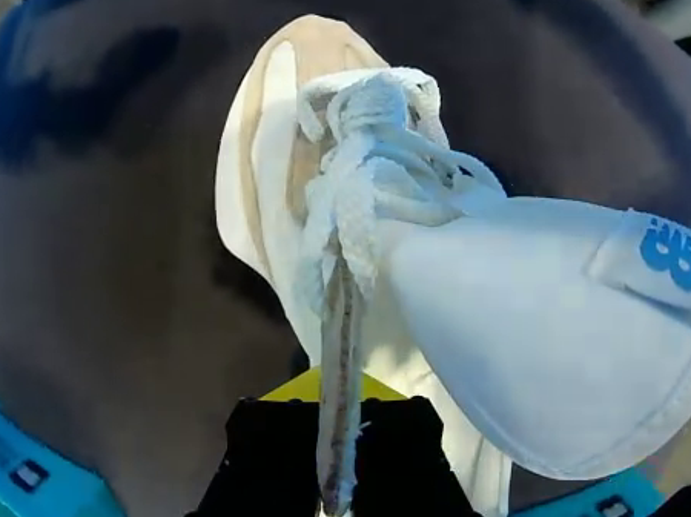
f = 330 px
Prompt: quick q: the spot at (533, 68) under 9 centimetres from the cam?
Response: no

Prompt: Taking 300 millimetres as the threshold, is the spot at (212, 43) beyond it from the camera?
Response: no

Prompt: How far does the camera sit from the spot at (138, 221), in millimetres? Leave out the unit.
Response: 215

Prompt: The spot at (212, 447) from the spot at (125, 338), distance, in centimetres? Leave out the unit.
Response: 12.6

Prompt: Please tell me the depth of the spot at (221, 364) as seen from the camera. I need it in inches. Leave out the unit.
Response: 9.2

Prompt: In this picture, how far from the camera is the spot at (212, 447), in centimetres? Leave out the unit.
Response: 24.6

